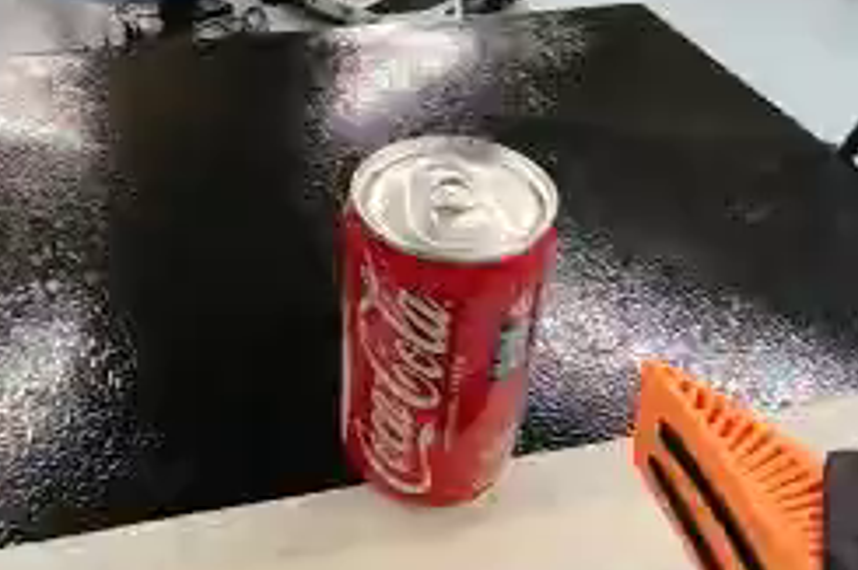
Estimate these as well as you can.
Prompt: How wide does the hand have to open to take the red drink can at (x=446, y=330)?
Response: About 2.1 in.

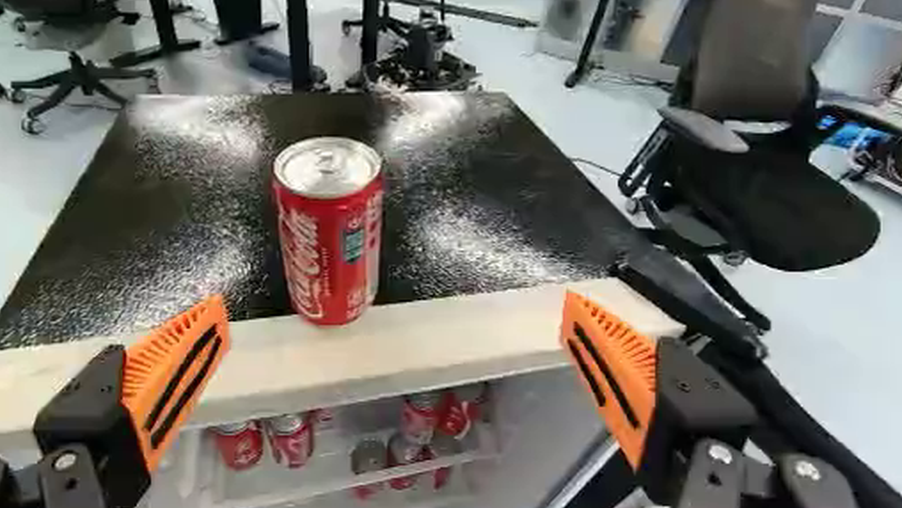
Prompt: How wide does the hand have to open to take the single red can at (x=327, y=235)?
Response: About 2.2 in.

